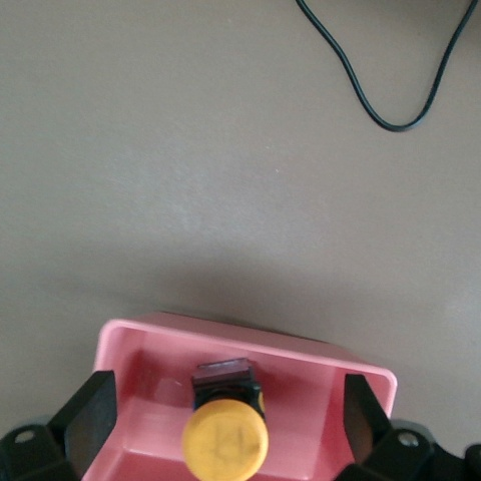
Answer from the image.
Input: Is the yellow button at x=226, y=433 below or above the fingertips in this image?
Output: below
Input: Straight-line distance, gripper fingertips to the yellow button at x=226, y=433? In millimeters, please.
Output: 27 mm
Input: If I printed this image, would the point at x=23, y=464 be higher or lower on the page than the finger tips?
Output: lower
